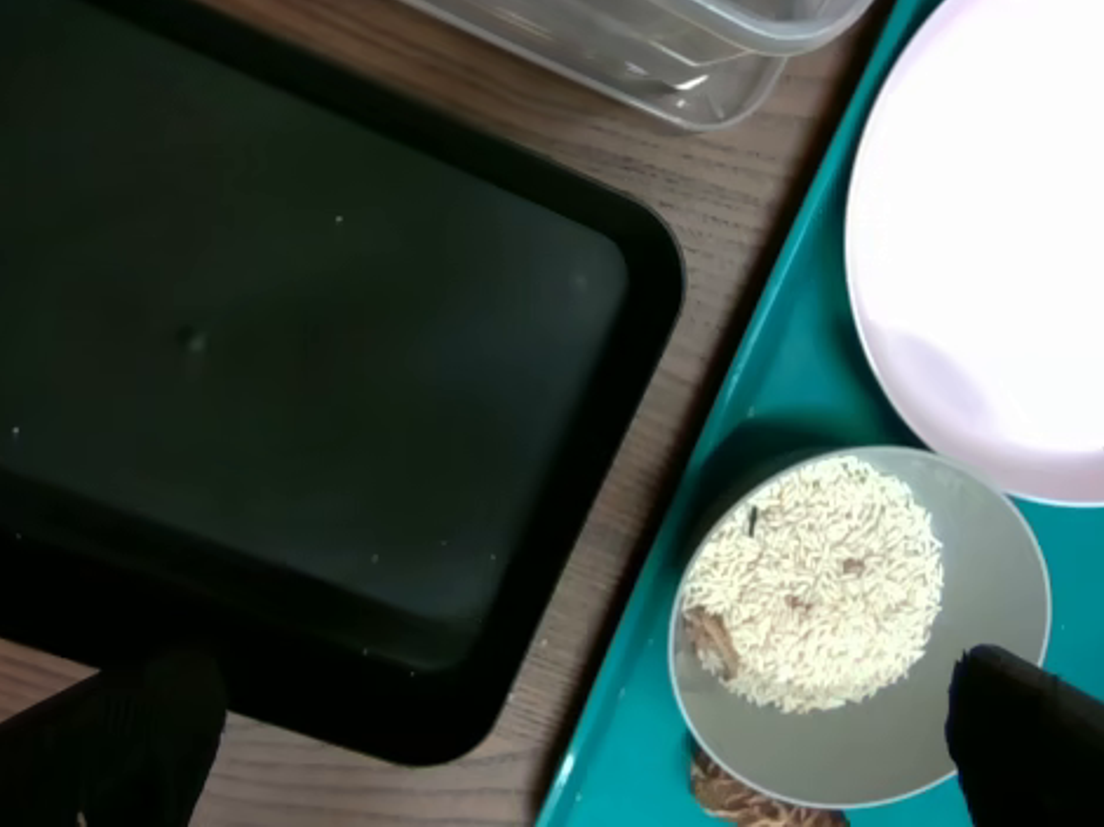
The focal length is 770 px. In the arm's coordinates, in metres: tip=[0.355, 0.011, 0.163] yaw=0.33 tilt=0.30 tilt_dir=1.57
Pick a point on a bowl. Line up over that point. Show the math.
Bowl: pixel (846, 757)
Going straight down, the gripper lands at: (538, 422)
Gap right in the picture ≈ 0.103 m
Gap up in the picture ≈ -0.110 m
Picture right, in the arm's axes = (cos(yaw), sin(yaw)) = (cos(0.33), sin(0.33)) = (0.946, 0.324)
Picture up, in the arm's axes = (-sin(yaw), cos(yaw)) = (-0.324, 0.946)
Move = gap right · picture right + gap up · picture up = 0.103 · (0.946, 0.324) + (-0.110) · (-0.324, 0.946) = (0.133, -0.071) m
Target = tip + move = (0.355, 0.011) + (0.133, -0.071) = (0.488, -0.060) m
Distance to move = √(0.133² + (-0.071)²) = 0.151 m
Lined up before the move (within 0.02 m)? 0.151 ≥ 0.02, so no
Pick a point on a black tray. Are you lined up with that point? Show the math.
Black tray: pixel (229, 428)
Going straight down, the gripper lands at: (538, 422)
Gap right in the picture ≈ -0.102 m
Gap up in the picture ≈ -0.001 m
Picture right, in the arm's axes = (cos(yaw), sin(yaw)) = (cos(0.33), sin(0.33)) = (0.946, 0.324)
Picture up, in the arm's axes = (-sin(yaw), cos(yaw)) = (-0.324, 0.946)
Move = gap right · picture right + gap up · picture up = -0.102 · (0.946, 0.324) + (-0.001) · (-0.324, 0.946) = (-0.096, -0.034) m
Target = tip + move = (0.355, 0.011) + (-0.096, -0.034) = (0.259, -0.023) m
Distance to move = √((-0.096)² + (-0.034)²) = 0.102 m
Lined up (within 0.02 m)? 0.102 ≥ 0.02, so no
